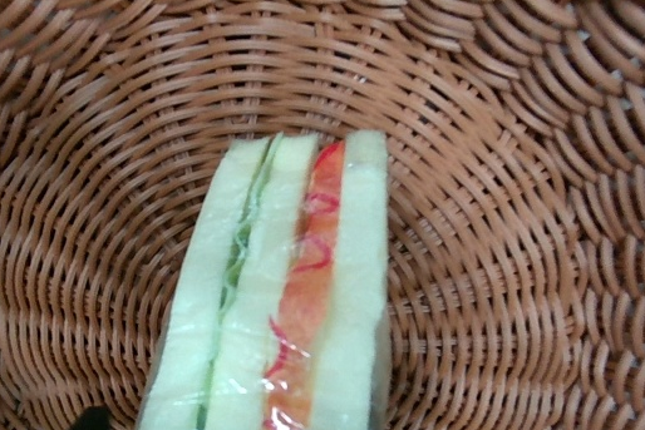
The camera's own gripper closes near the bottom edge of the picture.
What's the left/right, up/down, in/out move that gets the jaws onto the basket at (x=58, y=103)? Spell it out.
Left six centimetres, up eleven centimetres, forward two centimetres
